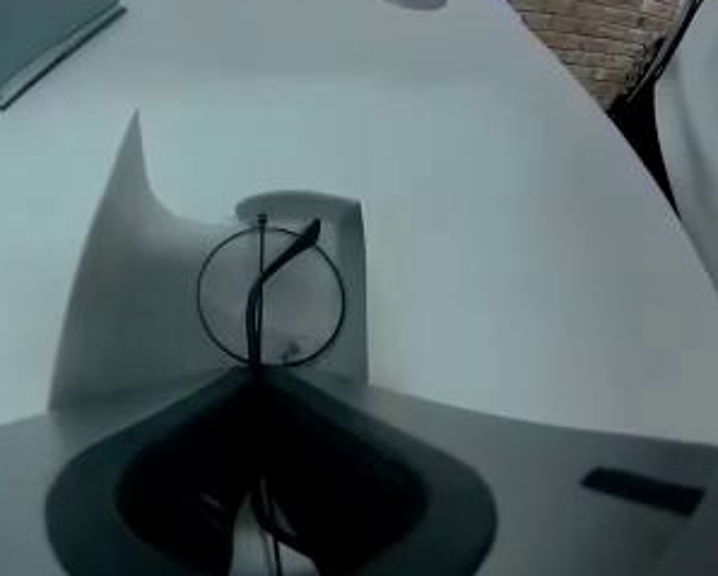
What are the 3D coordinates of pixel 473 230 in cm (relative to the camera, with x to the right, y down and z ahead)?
(5.2, -2.4, 16.6)

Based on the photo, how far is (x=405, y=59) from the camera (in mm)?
220

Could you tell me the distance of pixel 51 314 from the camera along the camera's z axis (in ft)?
0.374

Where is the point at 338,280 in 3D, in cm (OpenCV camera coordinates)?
(-0.8, -0.3, 14.4)

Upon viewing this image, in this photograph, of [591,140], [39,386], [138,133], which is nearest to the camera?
[39,386]

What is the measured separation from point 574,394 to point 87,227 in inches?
8.37

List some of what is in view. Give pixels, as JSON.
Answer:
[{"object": "open glasses case", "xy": [107, 300]}]

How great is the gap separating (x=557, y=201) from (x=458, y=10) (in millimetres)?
212

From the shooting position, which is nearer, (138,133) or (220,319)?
(220,319)

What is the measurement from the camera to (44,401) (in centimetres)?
10.1

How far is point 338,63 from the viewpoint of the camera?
0.207 metres

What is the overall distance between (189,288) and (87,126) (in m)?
0.129

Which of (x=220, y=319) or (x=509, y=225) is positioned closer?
(x=220, y=319)

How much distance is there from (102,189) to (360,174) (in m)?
0.127

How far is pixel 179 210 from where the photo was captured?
145 millimetres

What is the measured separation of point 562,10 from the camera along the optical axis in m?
0.990

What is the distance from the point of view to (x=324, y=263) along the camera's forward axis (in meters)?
0.147

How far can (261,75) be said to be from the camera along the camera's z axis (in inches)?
7.60
